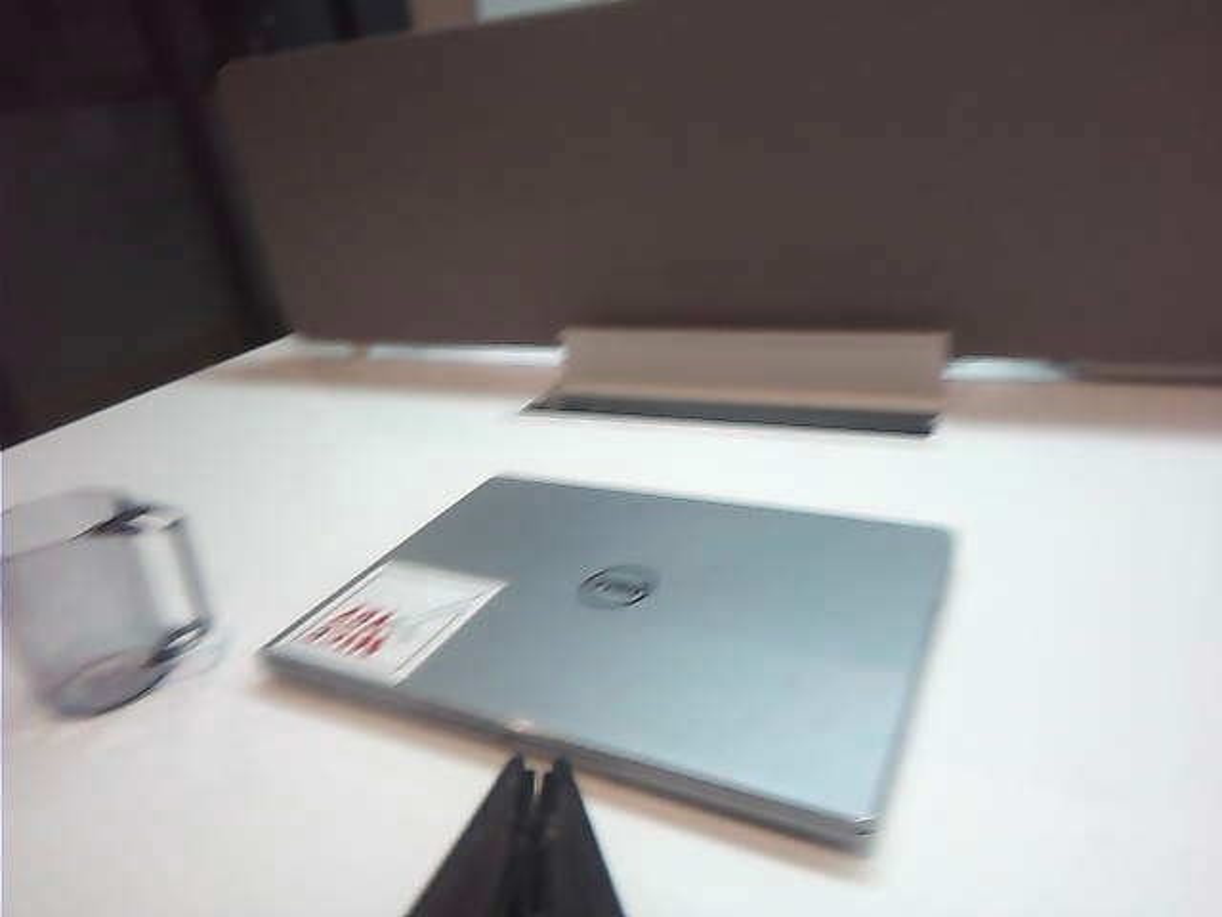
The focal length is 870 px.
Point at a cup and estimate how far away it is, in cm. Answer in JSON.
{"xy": [96, 598], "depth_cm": 44.2}
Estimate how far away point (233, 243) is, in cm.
275.2
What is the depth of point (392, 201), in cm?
92.8
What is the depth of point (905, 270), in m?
0.723
